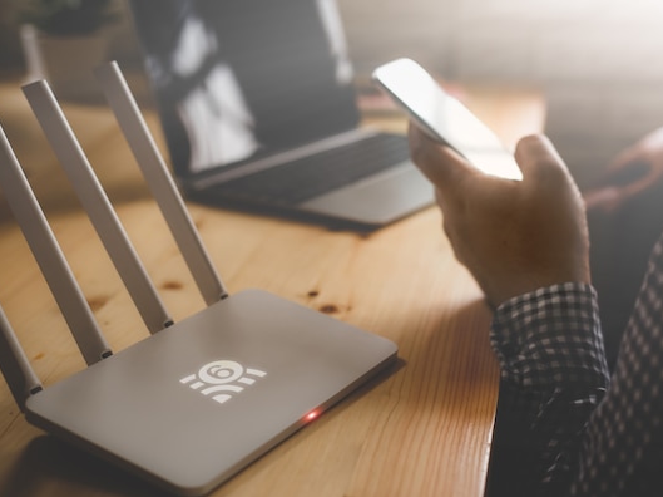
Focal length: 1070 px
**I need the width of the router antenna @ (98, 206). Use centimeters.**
1.7 cm

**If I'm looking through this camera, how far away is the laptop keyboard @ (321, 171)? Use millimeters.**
1013 mm

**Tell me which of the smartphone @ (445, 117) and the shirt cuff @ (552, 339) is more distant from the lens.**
The smartphone

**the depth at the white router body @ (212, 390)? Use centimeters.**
65.0 cm

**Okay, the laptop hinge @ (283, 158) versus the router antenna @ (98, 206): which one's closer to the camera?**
The router antenna

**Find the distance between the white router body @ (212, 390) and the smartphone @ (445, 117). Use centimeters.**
30.3 cm

